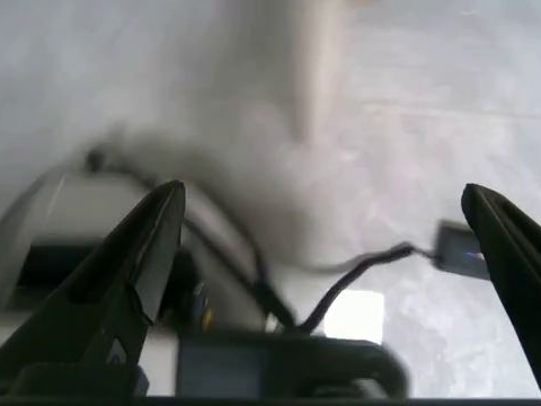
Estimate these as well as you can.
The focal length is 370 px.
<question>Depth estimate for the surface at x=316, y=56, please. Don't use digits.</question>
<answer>Eighty-two centimetres.</answer>
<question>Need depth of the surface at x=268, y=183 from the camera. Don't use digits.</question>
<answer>Eighty-two centimetres.</answer>
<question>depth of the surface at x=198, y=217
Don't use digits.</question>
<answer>Fifty-eight centimetres.</answer>
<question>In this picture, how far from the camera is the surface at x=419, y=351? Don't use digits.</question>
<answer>Seventy-nine centimetres.</answer>
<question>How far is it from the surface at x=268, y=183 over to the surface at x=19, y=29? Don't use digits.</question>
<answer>Sixty-six centimetres.</answer>
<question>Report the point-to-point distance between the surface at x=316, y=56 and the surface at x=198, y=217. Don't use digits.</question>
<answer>Forty-seven centimetres.</answer>
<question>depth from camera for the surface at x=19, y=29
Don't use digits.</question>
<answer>Eighty-eight centimetres.</answer>
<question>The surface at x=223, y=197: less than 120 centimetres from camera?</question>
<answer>Yes.</answer>
